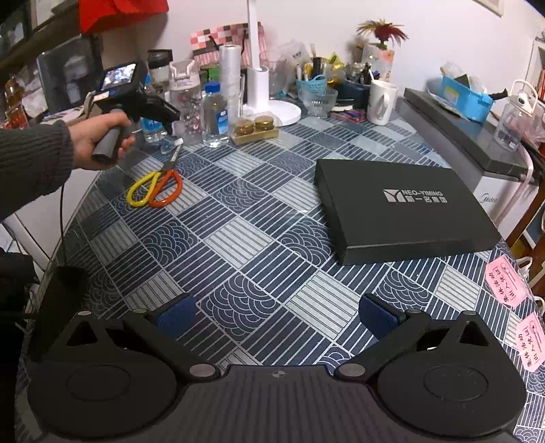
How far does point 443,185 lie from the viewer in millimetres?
409

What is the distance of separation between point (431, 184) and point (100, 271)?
57.3 cm

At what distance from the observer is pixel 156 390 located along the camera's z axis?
4.6 centimetres

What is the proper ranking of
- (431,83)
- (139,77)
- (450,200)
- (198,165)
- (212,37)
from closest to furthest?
(139,77) → (450,200) → (198,165) → (212,37) → (431,83)

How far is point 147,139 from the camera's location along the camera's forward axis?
0.543m

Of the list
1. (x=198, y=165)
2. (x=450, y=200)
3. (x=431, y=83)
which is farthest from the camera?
(x=431, y=83)

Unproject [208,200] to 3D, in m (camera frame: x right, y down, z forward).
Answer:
(-0.116, -0.057, 0.412)

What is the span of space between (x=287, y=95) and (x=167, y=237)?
652mm

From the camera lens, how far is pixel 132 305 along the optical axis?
0.280 m

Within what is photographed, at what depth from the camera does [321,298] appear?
301 millimetres

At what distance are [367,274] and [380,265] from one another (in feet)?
0.088

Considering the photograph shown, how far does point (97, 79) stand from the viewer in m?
0.506

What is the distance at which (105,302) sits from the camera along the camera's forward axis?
0.913ft

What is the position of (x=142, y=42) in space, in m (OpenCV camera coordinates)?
(-0.499, -0.708, 0.638)

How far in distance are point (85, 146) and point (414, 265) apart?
489 millimetres

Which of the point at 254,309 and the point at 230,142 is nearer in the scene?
the point at 254,309

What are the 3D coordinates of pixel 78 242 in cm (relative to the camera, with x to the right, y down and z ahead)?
(-34.3, 1.4, 34.1)

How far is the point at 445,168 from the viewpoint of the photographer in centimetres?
45.0

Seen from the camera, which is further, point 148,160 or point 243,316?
point 148,160

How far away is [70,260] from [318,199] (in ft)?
1.425

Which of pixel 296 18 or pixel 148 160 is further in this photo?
pixel 296 18

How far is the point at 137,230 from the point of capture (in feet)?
1.189

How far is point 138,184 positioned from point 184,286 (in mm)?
248
